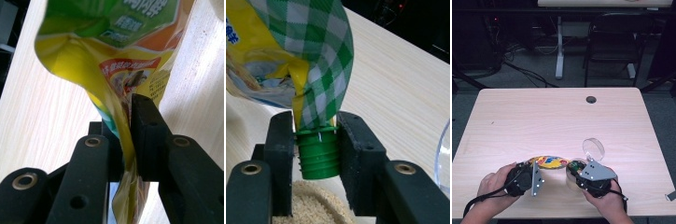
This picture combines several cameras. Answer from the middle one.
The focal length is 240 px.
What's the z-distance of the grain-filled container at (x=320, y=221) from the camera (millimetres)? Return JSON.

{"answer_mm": 135}

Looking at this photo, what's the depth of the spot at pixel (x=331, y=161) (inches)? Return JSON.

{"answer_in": 3.7}

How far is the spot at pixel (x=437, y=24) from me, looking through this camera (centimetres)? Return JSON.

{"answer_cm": 170.7}

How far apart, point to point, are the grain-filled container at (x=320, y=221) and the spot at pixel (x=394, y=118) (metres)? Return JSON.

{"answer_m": 0.223}

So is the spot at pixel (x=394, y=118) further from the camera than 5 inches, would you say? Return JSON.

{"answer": true}

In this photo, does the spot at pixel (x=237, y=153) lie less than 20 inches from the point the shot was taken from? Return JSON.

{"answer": true}

